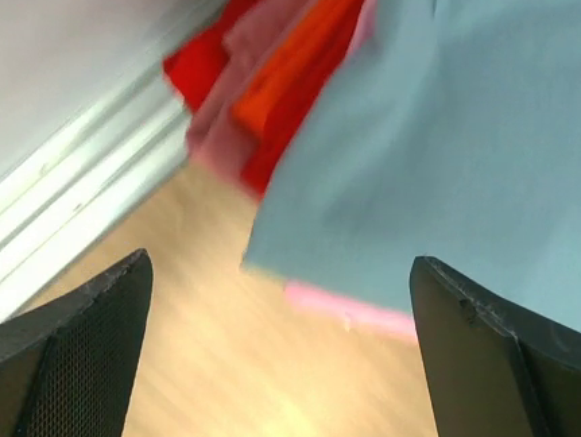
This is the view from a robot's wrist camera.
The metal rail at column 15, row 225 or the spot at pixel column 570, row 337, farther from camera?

metal rail at column 15, row 225

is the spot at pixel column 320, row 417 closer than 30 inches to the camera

yes

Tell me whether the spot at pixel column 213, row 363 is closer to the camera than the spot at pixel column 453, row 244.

no

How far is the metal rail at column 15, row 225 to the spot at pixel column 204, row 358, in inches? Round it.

6

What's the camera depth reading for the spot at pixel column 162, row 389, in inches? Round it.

16

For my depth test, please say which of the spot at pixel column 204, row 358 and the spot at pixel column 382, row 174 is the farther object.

spot at pixel column 204, row 358

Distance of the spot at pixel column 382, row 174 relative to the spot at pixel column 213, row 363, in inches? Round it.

9

